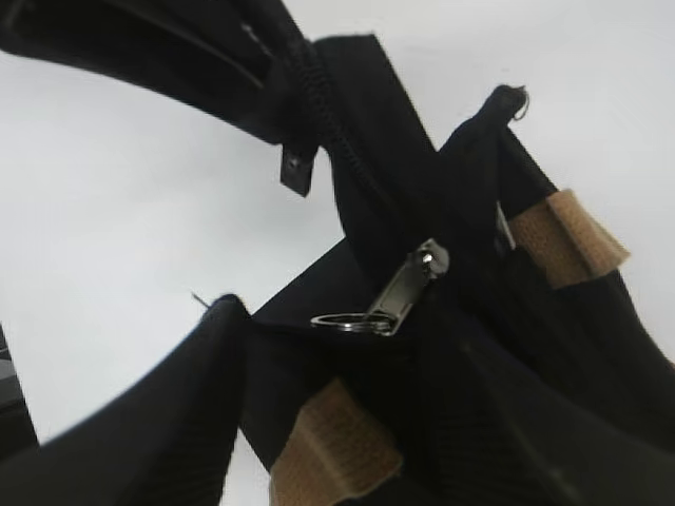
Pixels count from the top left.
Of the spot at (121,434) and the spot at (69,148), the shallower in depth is the spot at (121,434).
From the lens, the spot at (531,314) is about 5.5 inches away.
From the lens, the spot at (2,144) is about 13.4 inches away.
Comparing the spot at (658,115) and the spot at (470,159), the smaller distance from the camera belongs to the spot at (470,159).
